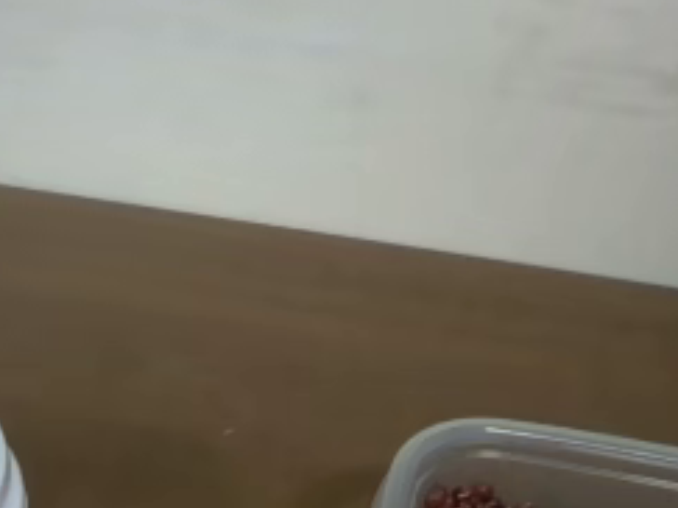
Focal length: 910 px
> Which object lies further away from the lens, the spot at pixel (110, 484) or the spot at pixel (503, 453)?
spot at pixel (110, 484)
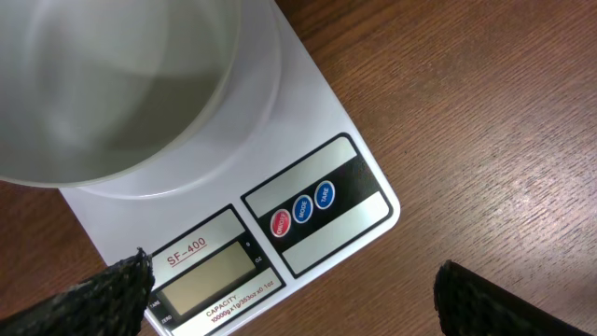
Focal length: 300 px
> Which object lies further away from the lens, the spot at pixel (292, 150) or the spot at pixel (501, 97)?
spot at pixel (501, 97)
